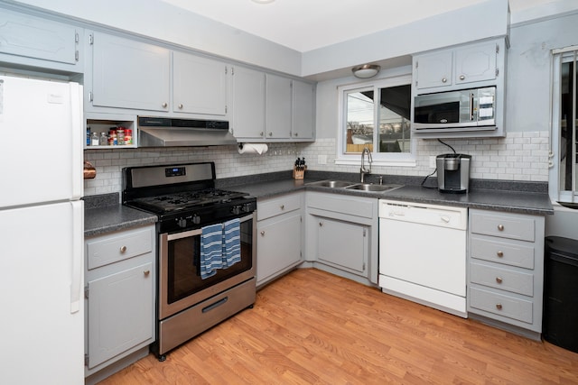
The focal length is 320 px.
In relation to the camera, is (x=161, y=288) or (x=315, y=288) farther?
(x=315, y=288)

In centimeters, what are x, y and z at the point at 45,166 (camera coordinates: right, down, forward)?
(-107, -12, 143)

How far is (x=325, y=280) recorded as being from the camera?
10.9 feet

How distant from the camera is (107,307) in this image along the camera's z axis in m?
1.87

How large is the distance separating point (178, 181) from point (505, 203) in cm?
259

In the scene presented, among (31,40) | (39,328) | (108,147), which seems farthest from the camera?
(108,147)

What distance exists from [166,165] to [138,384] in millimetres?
1608

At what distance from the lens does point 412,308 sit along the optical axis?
2.76 metres

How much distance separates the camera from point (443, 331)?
7.95ft

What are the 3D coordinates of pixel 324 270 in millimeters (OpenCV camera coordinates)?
(390, 850, 3547)

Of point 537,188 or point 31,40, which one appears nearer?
point 31,40

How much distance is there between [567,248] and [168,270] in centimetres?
271

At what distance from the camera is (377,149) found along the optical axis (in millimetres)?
3773

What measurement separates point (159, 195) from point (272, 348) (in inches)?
58.8

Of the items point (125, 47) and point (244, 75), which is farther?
point (244, 75)

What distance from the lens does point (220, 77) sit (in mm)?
2865

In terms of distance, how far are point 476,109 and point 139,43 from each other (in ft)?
8.67

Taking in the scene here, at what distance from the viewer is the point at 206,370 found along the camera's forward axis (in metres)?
2.00

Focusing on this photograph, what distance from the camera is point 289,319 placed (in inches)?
102

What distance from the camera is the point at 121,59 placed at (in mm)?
2195

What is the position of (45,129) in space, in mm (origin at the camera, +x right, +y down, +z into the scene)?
(-1064, -276, 1418)

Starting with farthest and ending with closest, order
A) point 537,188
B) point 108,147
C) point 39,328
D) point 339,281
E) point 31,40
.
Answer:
point 339,281
point 537,188
point 108,147
point 31,40
point 39,328

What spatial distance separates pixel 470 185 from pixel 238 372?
253 cm
